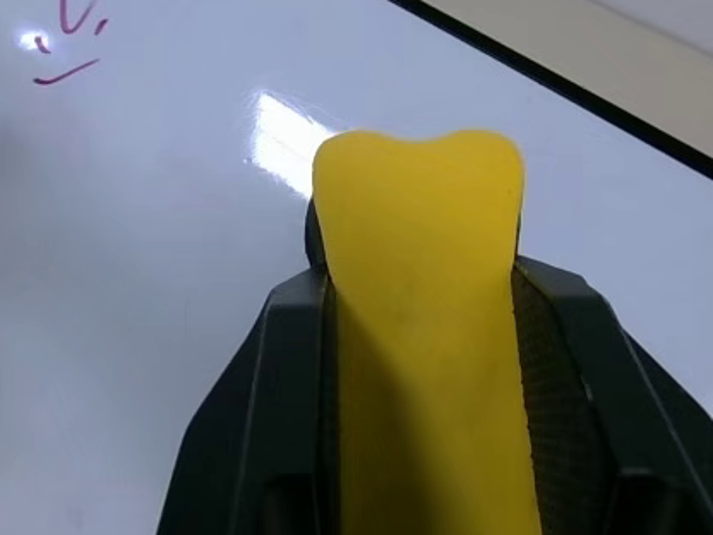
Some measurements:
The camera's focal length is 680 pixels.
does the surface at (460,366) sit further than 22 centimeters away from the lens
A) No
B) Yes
A) No

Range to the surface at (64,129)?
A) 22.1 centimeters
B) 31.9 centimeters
A) 22.1 centimeters

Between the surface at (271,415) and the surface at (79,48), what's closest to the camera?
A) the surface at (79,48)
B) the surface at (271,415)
B) the surface at (271,415)

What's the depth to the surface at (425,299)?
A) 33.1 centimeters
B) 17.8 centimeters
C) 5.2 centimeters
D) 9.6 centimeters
D) 9.6 centimeters

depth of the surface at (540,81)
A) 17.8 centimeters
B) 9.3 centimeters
A) 17.8 centimeters

